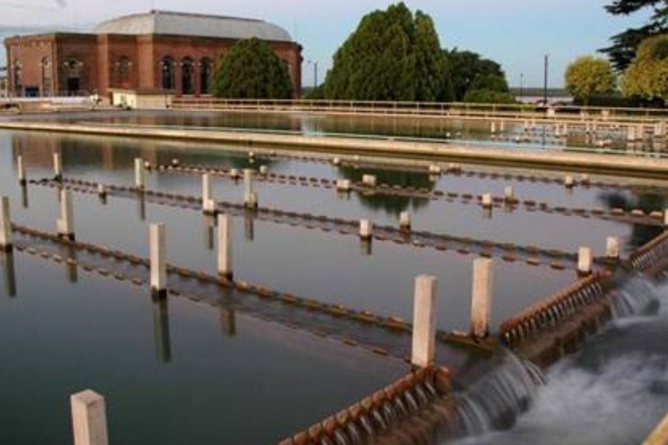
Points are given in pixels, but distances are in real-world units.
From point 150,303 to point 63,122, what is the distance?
4361 centimetres

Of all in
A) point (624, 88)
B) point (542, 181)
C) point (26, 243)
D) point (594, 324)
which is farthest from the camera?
point (624, 88)

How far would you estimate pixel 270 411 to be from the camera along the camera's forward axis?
30.7 ft

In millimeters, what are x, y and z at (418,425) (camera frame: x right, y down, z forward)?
(918, 2216, 8410)

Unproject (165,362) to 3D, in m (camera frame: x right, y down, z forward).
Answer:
(-2.38, 1.98, 10.81)

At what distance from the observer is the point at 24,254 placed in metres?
16.4

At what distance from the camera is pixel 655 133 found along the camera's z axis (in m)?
36.1

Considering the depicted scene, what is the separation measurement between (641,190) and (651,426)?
1719 cm

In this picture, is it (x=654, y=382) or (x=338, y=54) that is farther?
(x=338, y=54)

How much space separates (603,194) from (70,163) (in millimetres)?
21446

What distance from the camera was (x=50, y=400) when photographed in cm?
958

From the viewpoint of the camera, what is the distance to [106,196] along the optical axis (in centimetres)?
2376

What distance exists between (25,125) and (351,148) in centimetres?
2534

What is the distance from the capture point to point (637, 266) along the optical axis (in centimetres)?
1445

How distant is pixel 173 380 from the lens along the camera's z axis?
1025 centimetres

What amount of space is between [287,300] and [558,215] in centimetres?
1098

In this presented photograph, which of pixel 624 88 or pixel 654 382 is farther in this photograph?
pixel 624 88

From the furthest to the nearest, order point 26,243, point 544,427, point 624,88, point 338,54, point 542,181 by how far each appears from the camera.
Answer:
point 338,54, point 624,88, point 542,181, point 26,243, point 544,427

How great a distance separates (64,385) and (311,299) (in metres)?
4.45

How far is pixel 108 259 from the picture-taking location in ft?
51.5

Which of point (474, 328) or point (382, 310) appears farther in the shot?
point (382, 310)

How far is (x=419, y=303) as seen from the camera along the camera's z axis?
30.3 feet

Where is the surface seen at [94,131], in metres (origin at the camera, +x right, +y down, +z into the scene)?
(-14.05, -5.33, 44.36)
